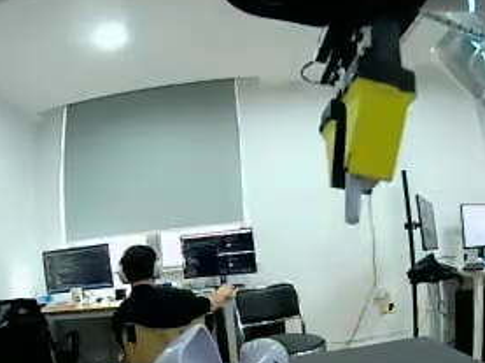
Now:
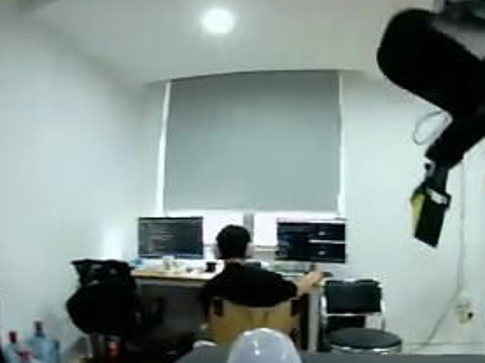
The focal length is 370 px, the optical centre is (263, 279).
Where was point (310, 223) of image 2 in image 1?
[216, 236]
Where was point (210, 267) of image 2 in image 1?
[120, 294]
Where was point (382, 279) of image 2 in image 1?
[296, 282]
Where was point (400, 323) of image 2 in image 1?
[319, 324]
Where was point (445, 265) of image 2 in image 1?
[359, 260]
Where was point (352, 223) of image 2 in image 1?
[258, 231]
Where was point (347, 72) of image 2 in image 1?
[242, 80]
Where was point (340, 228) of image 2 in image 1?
[247, 237]
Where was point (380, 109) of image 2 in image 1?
[277, 112]
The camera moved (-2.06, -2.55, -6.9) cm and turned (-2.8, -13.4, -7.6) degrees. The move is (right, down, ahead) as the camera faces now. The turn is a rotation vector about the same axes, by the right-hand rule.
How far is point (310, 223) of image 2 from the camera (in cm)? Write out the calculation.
Same point in image 1: (216, 236)
Lens distortion: small
Corrected for the turn = (216, 236) rotated by (2.8, 13.4, 7.6) degrees = (310, 217)
Shift in y = 217 - 223 = -6 px, too small to triangulate
Depth by eye ≈ 277.3 cm
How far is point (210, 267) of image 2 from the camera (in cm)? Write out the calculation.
Same point in image 1: (120, 294)
Lens distortion: too large to triangulate
Depth by eye ≈ 273.8 cm
